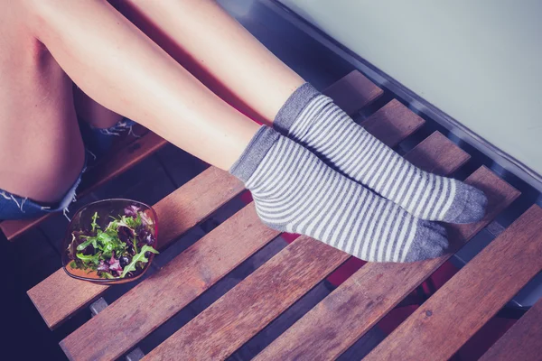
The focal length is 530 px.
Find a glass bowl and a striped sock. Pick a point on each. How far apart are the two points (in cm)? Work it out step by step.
Glass bowl: pixel (103, 222), depth ≈ 68.9 cm
Striped sock: pixel (331, 204), depth ≈ 64.5 cm
Offset in the image plane ≈ 29.1 cm
Depth offset = 68.9 - 64.5 = 4.4 cm
Total distance = sqrt(offset in the image plane^2 + depth offset^2) = sqrt(29.1^2 + 4.4^2) = 29.4 cm
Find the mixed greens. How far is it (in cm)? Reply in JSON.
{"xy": [114, 245], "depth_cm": 63.9}
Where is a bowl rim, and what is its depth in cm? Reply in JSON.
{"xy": [107, 279], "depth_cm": 64.1}
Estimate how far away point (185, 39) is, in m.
0.681
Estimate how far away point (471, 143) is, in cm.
81.6
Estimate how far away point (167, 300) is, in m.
0.682
